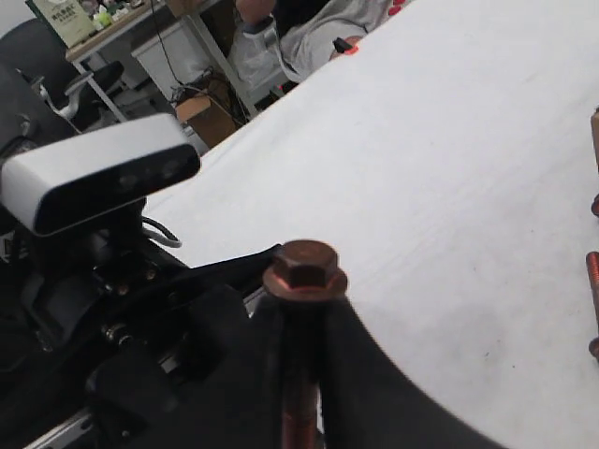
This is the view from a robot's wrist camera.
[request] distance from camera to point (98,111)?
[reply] About 2899 millimeters
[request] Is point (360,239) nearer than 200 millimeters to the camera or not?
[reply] No
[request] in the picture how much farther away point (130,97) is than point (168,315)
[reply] About 3371 millimeters
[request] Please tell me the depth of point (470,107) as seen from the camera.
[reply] About 445 millimeters
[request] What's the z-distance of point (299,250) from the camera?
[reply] About 105 millimeters
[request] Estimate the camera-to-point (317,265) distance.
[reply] About 100 millimeters
